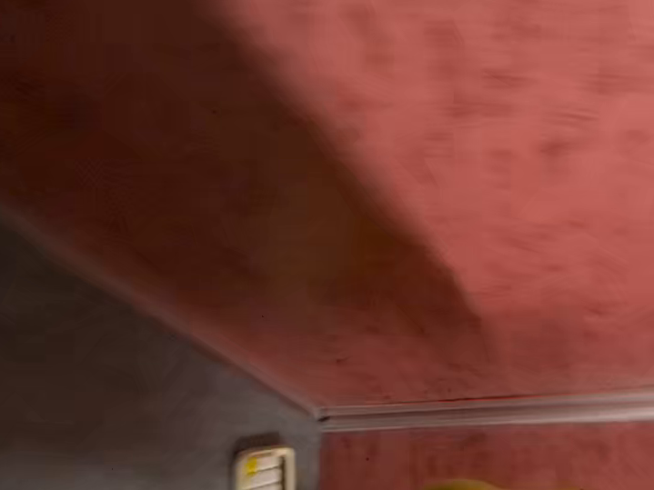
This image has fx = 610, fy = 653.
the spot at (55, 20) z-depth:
38.4 centimeters
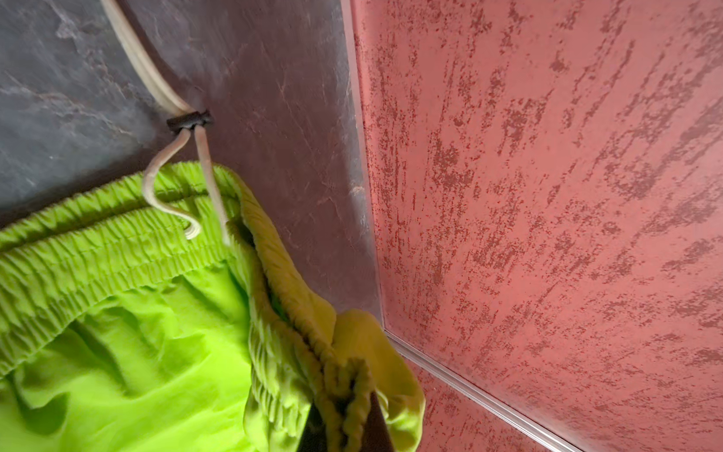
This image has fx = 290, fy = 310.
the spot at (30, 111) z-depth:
12.1 centimeters
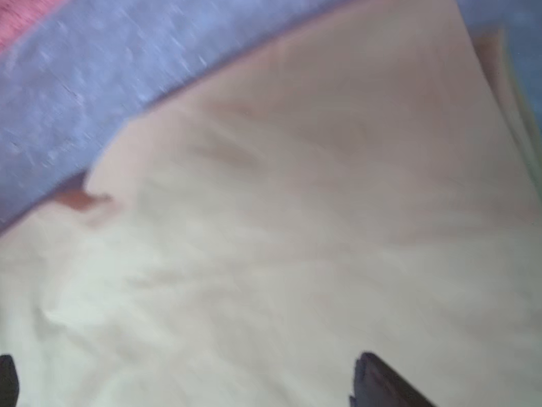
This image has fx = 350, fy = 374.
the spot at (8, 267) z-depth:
24.9 centimeters
